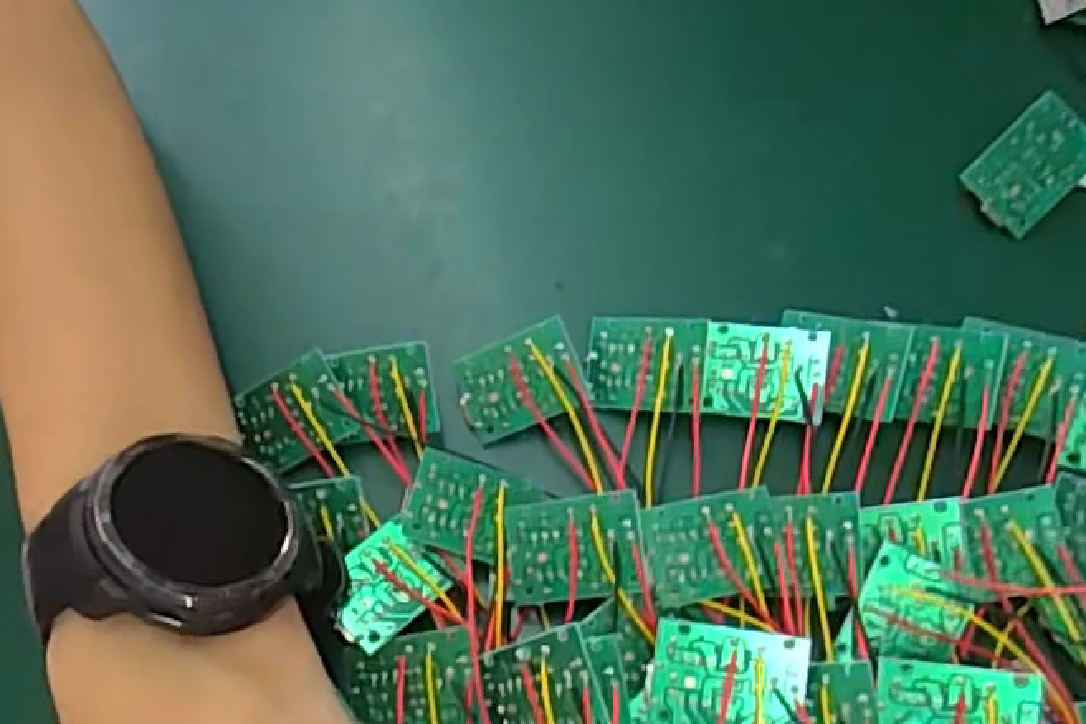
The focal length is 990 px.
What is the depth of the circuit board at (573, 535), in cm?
25.7
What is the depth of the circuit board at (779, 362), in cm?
27.7
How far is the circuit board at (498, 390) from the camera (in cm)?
28.6
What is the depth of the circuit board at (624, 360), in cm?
28.4
